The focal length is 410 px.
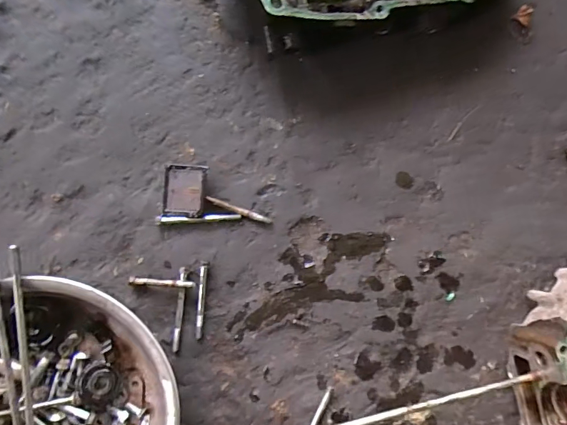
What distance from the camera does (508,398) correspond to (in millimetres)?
360

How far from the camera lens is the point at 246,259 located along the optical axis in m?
0.348

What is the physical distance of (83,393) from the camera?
0.320m

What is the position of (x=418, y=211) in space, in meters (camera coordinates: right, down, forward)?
(0.119, -0.001, 0.359)

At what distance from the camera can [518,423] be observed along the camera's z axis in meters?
0.356

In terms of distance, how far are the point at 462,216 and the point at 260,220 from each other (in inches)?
7.03

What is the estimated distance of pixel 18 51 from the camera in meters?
0.340

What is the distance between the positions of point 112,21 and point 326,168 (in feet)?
0.722

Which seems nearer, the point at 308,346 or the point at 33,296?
the point at 33,296

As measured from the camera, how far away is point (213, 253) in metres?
0.345

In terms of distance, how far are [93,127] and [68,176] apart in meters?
0.046

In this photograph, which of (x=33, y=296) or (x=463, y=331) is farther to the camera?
(x=463, y=331)

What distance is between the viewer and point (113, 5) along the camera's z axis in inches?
13.59

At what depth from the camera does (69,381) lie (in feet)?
1.076

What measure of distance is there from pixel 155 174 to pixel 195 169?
3.5 centimetres

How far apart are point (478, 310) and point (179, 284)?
0.261 metres

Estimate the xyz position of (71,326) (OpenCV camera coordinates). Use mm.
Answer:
(-172, 92, 330)

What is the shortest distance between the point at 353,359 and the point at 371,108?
0.221 meters

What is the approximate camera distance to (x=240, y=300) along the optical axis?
0.349 metres

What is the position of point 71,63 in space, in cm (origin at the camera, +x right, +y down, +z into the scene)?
(-17.9, -12.6, 34.3)
